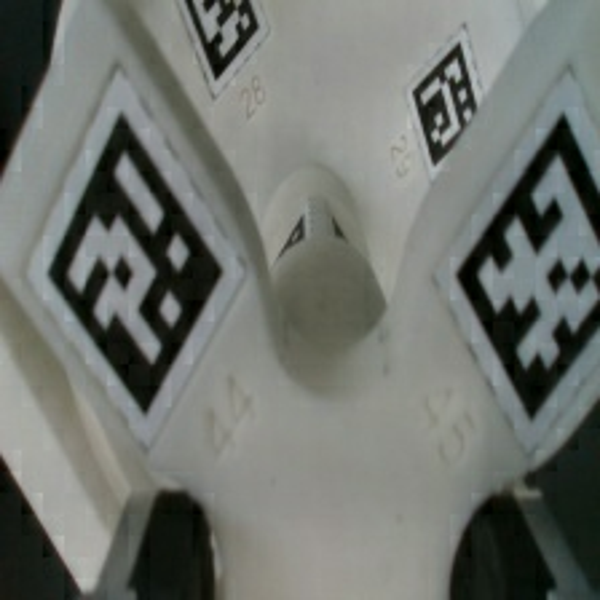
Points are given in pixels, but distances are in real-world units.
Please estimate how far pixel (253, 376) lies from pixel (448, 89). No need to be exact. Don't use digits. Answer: Five inches
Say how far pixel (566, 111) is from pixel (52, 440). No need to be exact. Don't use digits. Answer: Seven inches
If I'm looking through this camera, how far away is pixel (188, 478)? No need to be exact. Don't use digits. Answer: Three inches
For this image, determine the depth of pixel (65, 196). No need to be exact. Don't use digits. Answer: Two inches
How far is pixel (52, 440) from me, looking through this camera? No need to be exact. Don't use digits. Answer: Six inches
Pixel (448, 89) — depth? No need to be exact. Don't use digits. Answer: Six inches
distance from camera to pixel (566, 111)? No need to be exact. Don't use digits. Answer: Two inches
